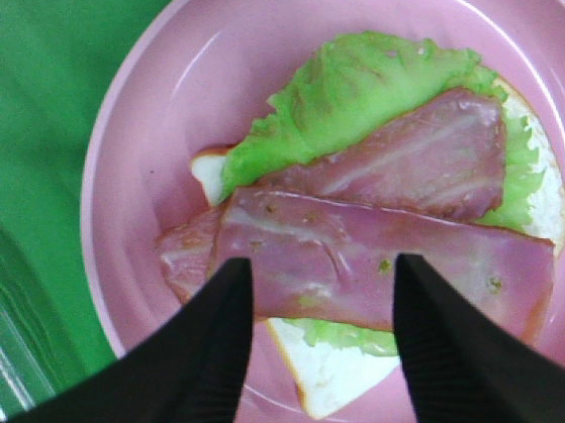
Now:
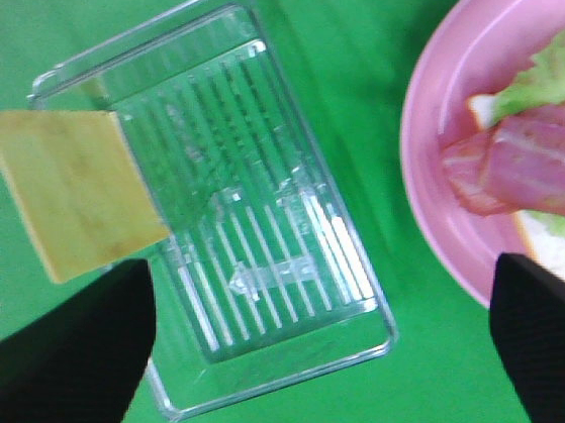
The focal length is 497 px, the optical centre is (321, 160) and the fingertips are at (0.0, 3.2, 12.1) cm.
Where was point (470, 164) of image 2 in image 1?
[197, 257]
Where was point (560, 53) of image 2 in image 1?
[306, 92]
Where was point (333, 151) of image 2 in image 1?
out of view
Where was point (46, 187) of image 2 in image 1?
out of view
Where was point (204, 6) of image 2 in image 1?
out of view
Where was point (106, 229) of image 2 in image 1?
out of view
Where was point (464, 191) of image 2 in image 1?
[191, 297]
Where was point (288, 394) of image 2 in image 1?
out of view
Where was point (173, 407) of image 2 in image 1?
out of view
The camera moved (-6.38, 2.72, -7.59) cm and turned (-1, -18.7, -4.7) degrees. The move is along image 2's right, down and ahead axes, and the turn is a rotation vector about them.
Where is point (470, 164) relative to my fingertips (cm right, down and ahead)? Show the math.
Match in image 1: (197, 257)
Lens distortion: small
Without the rotation = (197, 257) rotated by (1, 18.7, 4.7) degrees = (355, 242)
Shift in x = 355 - 470 = -115 px
Pixels from centre = 355 - 321 = 34 px
Depth = (focal length * move right - pixels from centre * move ahead) / shift = (497 * (-6.38) - 34 * (-7.59)) / (-115) = (-3170.86 - (-258.06)) / (-115) = -2912.8 / (-115) = 25.3 cm
Right of the camera = (x - centre x) * depth / focal length = (470 - 321) * 25.3 / 497 = 7.6 cm
Down from the camera = (y - centre y) * depth / focal length = (164 - 160) * 25.3 / 497 = 0.2 cm
Offset = (right, down, depth) - fingertips = (7.6, 0.2, 25.3) - (0.0, 3.2, 12.1) = (7.6, -3.0, 13.2) cm
Between the fingers? no
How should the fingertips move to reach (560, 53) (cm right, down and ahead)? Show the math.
Match in image 1: (306, 92)
Lens distortion: small
Without the rotation = (306, 92) rotated by (1, 18.7, 4.7) degrees = (479, 86)
Shift in x = 479 - 560 = -81 px
Pixels from centre = 479 - 321 = 158 px
Depth = (focal length * move right - pixels from centre * move ahead) / shift = (497 * (-6.38) - 158 * (-7.59)) / (-81) = (-3170.86 - (-1199.22)) / (-81) = -1971.64 / (-81) = 24.3 cm
Right of the camera ~ 11.5 cm
Down from the camera ~ -5.2 cm
Offset = (right, down, depth) - fingertips = (11.5, -5.2, 24.3) - (0.0, 3.2, 12.1) = (11.5, -8.4, 12.2) cm
Between the fingers? no
